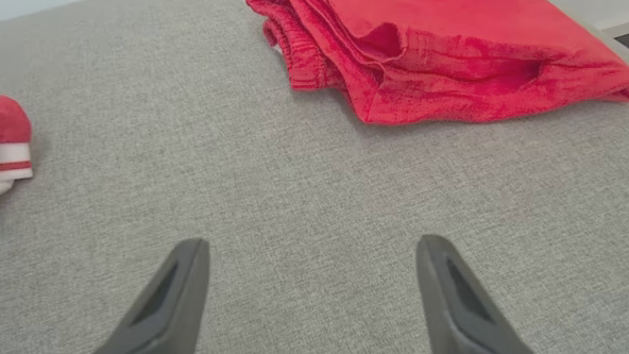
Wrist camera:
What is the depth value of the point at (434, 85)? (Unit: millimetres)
about 251 mm
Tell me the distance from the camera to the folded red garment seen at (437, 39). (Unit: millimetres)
about 248 mm
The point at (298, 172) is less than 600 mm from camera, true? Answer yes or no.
yes
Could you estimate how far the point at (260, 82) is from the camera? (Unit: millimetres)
about 304 mm
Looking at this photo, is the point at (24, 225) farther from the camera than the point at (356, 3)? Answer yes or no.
no
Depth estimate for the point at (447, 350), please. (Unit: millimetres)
about 84 mm
